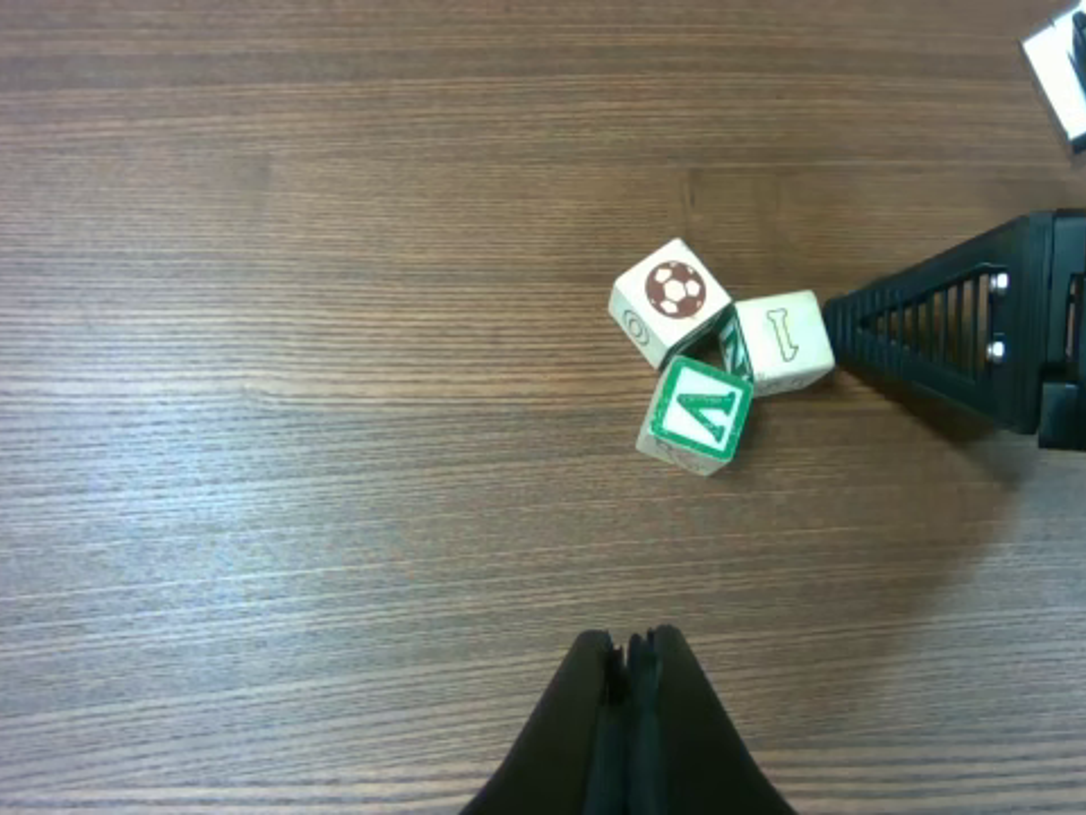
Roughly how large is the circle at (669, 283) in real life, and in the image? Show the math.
True size ≈ 2.1 cm
Endpoints: (654, 268), (697, 312)
Apparent size = √((697 − 654)² + (312 − 268)²) = 62 px
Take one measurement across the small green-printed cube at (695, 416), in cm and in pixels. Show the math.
True size ≈ 3.2 cm
Endpoints: (652, 399), (740, 434)
Apparent size = √((740 − 652)² + (434 − 399)²) = 95 px
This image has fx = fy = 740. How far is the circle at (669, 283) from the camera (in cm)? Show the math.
Distance = focal length × true size / apparent size = 740 × 2.1 / 62 = 25.1 cm
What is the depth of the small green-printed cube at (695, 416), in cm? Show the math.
Distance = focal length × true size / apparent size = 740 × 3.2 / 95 = 24.9 cm
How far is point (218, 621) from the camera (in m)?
0.24
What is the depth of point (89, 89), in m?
0.28
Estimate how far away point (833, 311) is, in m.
0.27
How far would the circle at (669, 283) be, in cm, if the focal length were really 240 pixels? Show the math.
Distance = focal length × true size / apparent size = 240 × 2.1 / 62 = 8.1 cm
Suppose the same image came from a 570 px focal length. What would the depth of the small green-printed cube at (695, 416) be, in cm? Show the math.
Distance = focal length × true size / apparent size = 570 × 3.2 / 95 = 19.2 cm
